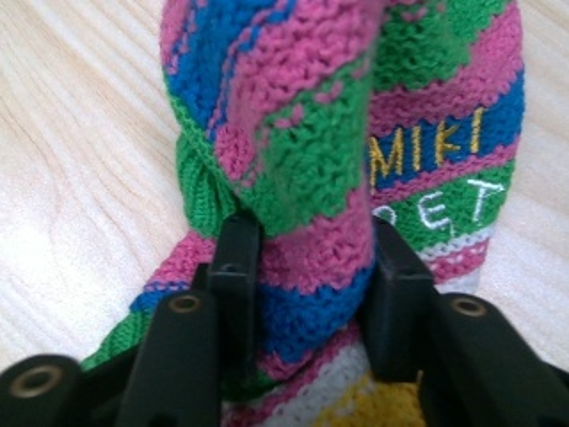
When you look at this photo, can you tell me which of the two, the surface at (246, 280) or the surface at (434, 196), is positioned farther away from the camera that took it?
Options: the surface at (434, 196) | the surface at (246, 280)
Answer: the surface at (434, 196)
How far off is the surface at (345, 267) from the surface at (404, 244)?
Options: 0.02 m | 0.03 m
Answer: 0.02 m
Of the surface at (73, 235) and the surface at (345, 267), which sits deeper in the scene?
Options: the surface at (73, 235) | the surface at (345, 267)
Answer: the surface at (73, 235)
Calculate the distance from the surface at (434, 196) to the surface at (73, 235).
Options: 0.10 m | 0.18 m | 0.30 m | 0.06 m
Answer: 0.10 m
Range to the surface at (404, 244)?
Options: 0.02 m | 0.04 m | 0.17 m | 0.08 m
Answer: 0.08 m
Identify whichever of the surface at (203, 333) and the surface at (520, 182) lies farther from the camera.
Options: the surface at (203, 333) | the surface at (520, 182)
Answer: the surface at (520, 182)
What distance separates the surface at (203, 333) from the surface at (520, 182)?
Options: 0.10 m | 0.05 m
Answer: 0.10 m
